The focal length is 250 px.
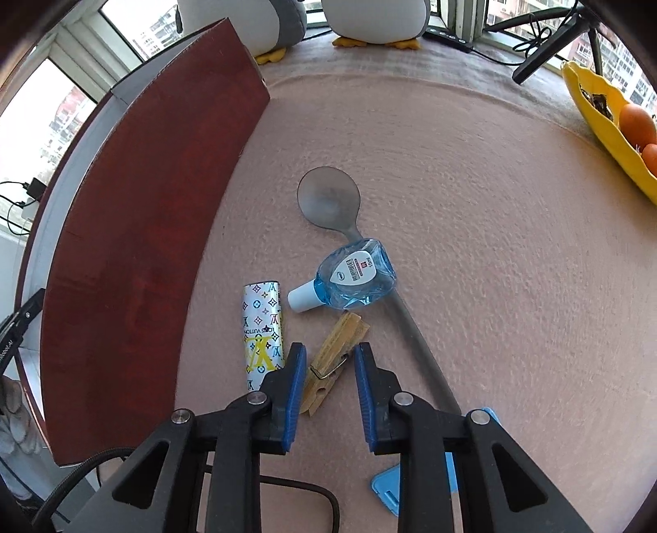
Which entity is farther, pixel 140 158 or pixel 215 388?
pixel 215 388

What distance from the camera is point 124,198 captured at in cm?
9.2

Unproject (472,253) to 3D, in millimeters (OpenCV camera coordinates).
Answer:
(81, -18, 128)

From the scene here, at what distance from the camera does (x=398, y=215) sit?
0.14m

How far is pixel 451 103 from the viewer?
0.508 feet

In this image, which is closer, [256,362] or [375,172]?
[256,362]

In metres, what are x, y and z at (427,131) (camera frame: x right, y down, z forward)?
(0.072, -0.113, 0.152)

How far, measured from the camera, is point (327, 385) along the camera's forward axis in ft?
0.41

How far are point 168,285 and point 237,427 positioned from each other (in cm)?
11.2

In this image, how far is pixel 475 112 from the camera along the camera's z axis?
0.15 metres

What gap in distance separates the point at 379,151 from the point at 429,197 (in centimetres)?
4.9

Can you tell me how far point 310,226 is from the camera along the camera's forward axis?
151 mm

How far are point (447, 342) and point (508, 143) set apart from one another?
16.1cm

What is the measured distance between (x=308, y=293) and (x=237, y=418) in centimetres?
7.4

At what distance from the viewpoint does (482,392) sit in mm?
110

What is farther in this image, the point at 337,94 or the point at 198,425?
the point at 337,94

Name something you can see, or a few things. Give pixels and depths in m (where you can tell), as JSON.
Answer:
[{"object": "blue eye-drop bottle", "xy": [353, 275], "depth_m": 0.116}, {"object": "yellow fruit bowl", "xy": [608, 123]}, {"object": "patterned lighter", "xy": [263, 332], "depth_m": 0.131}, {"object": "long metal spoon", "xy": [329, 199], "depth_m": 0.142}, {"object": "wooden clothespin", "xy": [333, 359], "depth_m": 0.123}]

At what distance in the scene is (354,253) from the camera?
11.6cm
